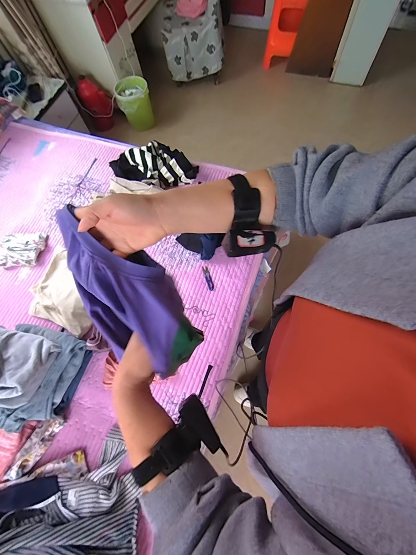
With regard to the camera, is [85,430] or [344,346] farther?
[85,430]

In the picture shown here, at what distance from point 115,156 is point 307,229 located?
113.2 cm

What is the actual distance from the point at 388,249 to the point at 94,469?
0.91 meters

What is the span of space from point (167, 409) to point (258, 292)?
1.789 ft

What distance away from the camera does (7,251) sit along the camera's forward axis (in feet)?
3.26

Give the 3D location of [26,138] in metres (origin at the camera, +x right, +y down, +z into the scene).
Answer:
(-0.963, -0.740, 1.315)

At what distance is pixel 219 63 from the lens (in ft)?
6.65

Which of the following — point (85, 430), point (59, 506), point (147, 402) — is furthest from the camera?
point (85, 430)

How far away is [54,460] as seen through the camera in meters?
0.74

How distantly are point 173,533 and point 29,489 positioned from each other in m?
0.74

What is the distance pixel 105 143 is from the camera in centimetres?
124.3

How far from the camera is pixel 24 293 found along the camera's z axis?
963 millimetres

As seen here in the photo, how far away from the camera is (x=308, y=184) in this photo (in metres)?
0.30

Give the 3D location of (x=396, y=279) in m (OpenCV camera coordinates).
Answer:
(0.151, 0.002, 0.198)

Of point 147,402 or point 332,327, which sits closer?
point 332,327

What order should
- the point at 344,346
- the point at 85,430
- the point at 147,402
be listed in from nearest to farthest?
the point at 344,346 < the point at 147,402 < the point at 85,430

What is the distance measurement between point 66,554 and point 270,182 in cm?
95.8

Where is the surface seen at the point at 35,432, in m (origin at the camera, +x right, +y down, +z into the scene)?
(-0.531, 0.475, 0.761)

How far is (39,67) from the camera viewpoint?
1.58m

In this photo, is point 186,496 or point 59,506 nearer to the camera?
point 186,496

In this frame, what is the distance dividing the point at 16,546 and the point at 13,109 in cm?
182.4

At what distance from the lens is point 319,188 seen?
288 millimetres

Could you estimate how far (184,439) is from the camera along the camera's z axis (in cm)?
30.6
